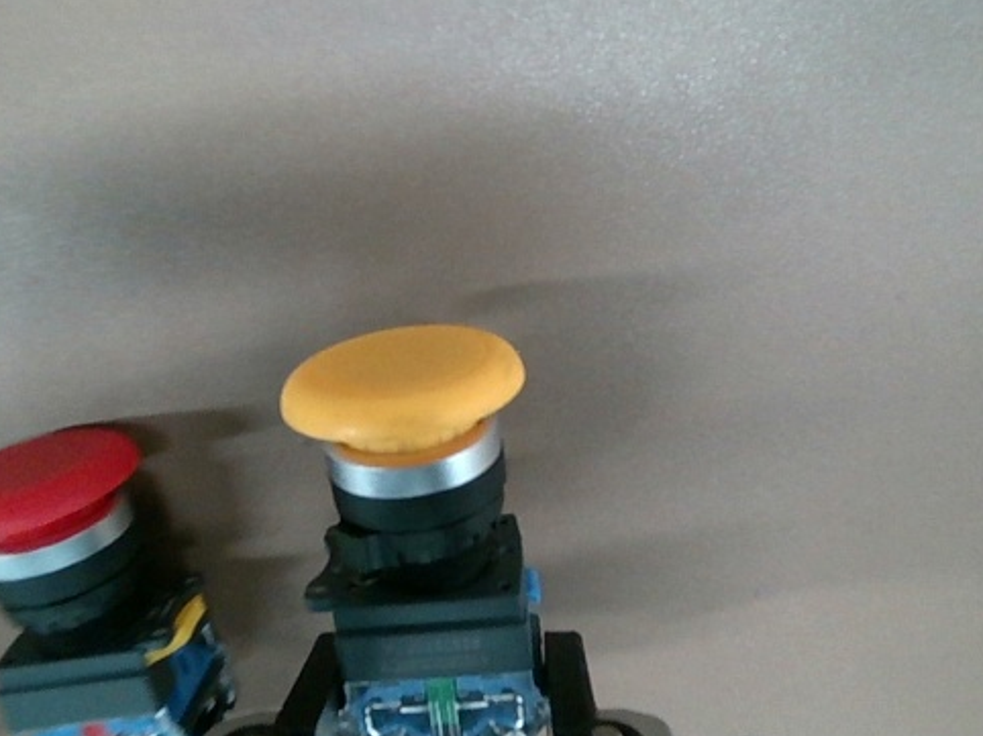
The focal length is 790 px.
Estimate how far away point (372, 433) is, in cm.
12.0
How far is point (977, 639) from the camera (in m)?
0.19
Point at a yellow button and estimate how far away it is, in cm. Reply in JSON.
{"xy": [388, 392], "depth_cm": 12.3}
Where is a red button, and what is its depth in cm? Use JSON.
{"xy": [39, 490], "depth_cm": 14.9}
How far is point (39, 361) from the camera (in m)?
0.17
